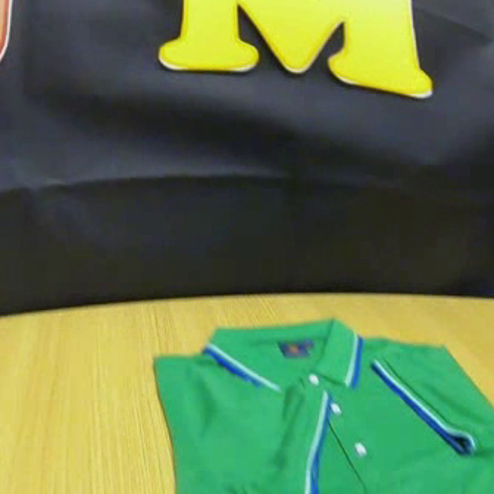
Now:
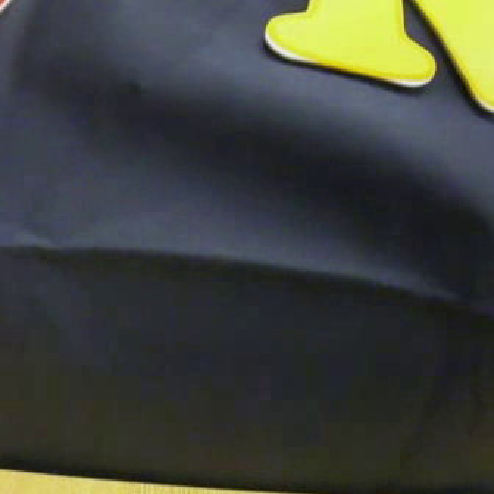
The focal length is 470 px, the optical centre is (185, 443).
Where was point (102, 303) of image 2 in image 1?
[98, 208]
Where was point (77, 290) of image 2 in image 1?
[83, 203]
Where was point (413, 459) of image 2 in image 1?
[296, 272]
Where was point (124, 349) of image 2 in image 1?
[113, 230]
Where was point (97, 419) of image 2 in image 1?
[104, 271]
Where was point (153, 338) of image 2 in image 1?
[128, 222]
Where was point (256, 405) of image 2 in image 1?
[191, 249]
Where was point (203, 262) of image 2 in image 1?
[147, 180]
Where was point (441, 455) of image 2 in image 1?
[314, 268]
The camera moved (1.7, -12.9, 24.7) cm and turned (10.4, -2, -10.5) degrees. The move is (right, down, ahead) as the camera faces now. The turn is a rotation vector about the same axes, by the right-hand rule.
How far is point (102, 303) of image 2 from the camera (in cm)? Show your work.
Same point in image 1: (98, 208)
Lens distortion: too large to triangulate
Depth by eye ≈ 26.8 cm
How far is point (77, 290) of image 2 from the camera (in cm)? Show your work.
Same point in image 1: (83, 203)
Lens distortion: too large to triangulate
Depth by eye ≈ 26.3 cm
